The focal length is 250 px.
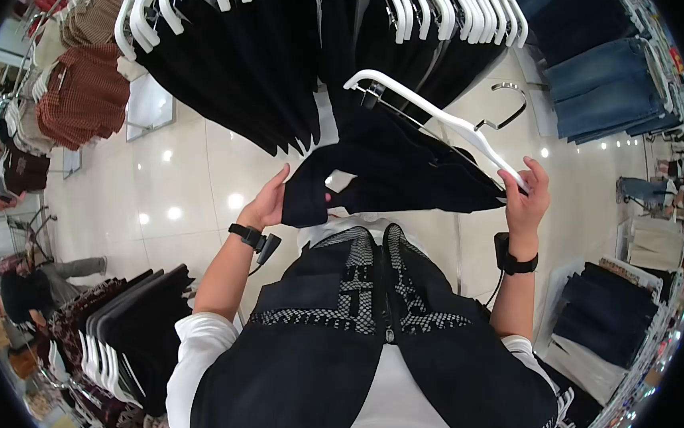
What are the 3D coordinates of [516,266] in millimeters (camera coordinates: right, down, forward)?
(294, 93, 329)

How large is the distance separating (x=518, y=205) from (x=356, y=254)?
271 mm

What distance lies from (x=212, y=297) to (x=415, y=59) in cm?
60.6

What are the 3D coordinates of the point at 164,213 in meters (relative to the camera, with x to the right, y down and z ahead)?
(-1.379, 0.024, 1.549)

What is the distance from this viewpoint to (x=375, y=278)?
352 millimetres

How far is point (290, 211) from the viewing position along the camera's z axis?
0.52m

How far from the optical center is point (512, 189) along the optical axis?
0.30 m

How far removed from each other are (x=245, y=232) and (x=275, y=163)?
106.9cm

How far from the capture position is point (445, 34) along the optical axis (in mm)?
306

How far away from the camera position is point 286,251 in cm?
78.0

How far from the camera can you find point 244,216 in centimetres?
46.6

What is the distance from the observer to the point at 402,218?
156.3 cm

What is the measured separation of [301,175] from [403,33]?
35.3 centimetres

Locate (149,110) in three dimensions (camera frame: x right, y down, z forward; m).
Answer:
(-1.497, -0.772, 1.330)

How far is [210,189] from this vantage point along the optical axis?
4.786 ft

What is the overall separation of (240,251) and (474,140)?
43.9 cm

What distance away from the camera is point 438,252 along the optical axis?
161.0cm
